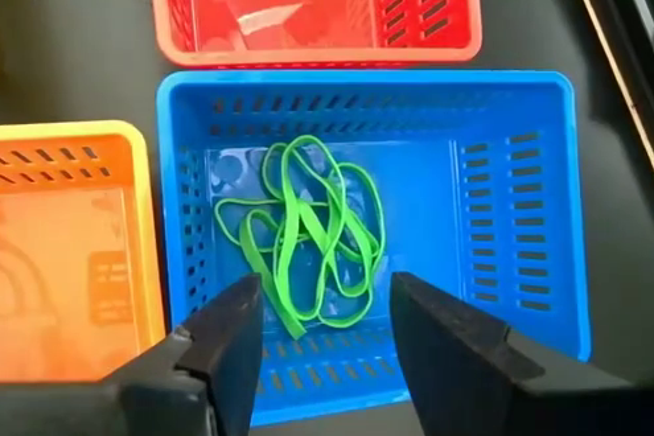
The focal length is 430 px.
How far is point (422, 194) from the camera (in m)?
0.210
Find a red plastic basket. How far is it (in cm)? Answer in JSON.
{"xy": [230, 27], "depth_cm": 19.1}
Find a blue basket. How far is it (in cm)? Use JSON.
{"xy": [459, 136], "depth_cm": 20.9}
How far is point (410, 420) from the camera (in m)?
0.210
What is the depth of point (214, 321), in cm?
7.8
